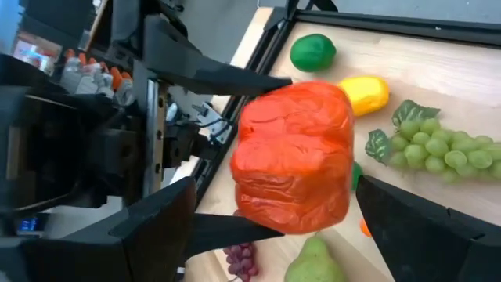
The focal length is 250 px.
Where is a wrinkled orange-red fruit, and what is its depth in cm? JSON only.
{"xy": [293, 156], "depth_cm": 10.0}
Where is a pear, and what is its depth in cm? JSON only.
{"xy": [314, 267], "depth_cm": 32.5}
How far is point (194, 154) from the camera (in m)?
0.60
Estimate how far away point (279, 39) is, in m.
0.57
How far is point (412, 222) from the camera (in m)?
0.07
